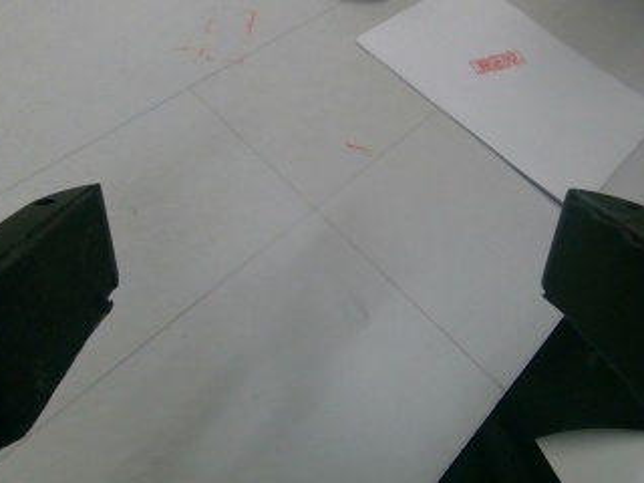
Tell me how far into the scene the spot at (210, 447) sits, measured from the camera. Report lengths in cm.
14.7 centimeters.
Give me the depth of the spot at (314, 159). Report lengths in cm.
20.8 centimeters.
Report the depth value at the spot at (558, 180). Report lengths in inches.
8.8 inches.
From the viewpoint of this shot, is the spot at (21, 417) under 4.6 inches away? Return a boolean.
True
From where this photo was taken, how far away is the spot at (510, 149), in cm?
22.8 centimeters.
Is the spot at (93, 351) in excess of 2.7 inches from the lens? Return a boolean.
True
